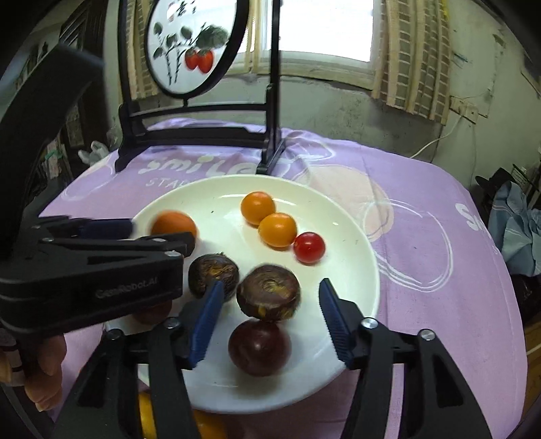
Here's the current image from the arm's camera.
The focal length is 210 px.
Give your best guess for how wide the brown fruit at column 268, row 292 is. 4.1 cm.
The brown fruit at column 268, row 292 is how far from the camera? 12.4 cm.
